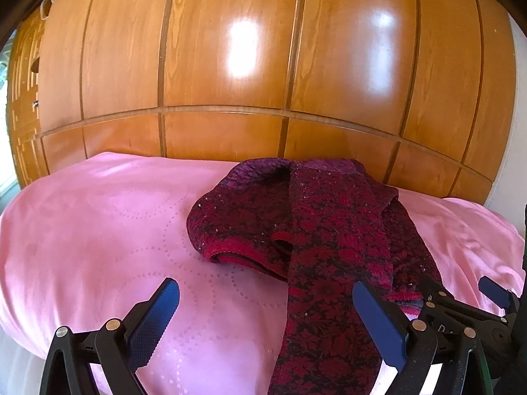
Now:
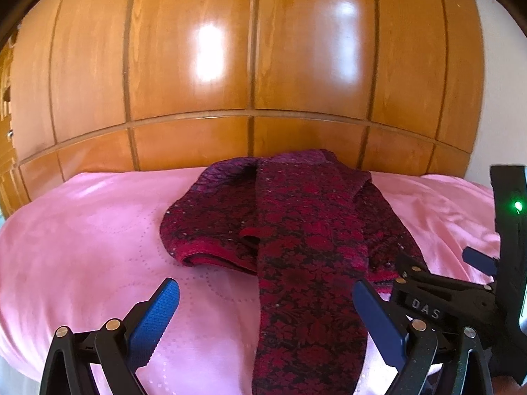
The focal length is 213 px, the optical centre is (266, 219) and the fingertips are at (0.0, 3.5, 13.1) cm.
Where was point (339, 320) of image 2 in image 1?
[361, 335]
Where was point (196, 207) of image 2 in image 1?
[227, 203]
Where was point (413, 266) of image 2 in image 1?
[440, 291]
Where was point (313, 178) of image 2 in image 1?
[346, 190]
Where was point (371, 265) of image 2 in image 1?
[394, 284]
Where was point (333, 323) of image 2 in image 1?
[355, 338]
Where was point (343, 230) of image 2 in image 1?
[373, 246]
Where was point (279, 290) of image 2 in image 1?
[309, 300]
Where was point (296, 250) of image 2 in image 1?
[329, 261]
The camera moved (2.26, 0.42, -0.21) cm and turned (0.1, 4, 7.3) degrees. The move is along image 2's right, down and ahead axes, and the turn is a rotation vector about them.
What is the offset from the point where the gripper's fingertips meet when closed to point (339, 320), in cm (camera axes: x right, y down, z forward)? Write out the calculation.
Same point in image 1: (361, 335)
Lens distortion: too large to triangulate
Estimated depth ≈ 16.2 cm
Right of the camera ≈ 6.3 cm
Down from the camera ≈ 8.7 cm
From the fingertips = (right, down, depth) − fingertips = (6.3, 8.7, 16.2) − (0.0, 3.5, 13.1) = (6.3, 5.2, 3.1) cm
If I closed now, would that point be between the fingertips? no
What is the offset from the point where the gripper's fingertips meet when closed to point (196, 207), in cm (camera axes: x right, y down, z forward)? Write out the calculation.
Same point in image 1: (227, 203)
Lens distortion: too large to triangulate
Estimated depth ≈ 30.4 cm
Right of the camera ≈ -10.4 cm
Down from the camera ≈ -1.8 cm
From the fingertips = (right, down, depth) − fingertips = (-10.4, -1.8, 30.4) − (0.0, 3.5, 13.1) = (-10.4, -5.3, 17.3) cm
If I closed now, would that point be between the fingertips? no
